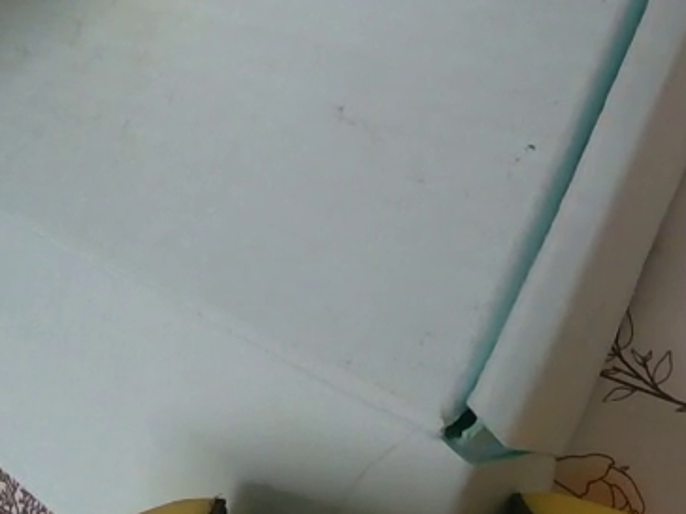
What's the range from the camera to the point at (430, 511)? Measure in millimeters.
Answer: Estimated at 81 millimeters.
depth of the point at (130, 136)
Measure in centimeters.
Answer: Roughly 11 centimeters from the viewpoint.
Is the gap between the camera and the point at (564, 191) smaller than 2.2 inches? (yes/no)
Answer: no
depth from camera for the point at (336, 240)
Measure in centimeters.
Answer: About 9 centimeters from the camera.
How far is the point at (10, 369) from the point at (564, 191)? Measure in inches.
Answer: About 4 inches, straight-line.
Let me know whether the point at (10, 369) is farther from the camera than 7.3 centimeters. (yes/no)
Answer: yes
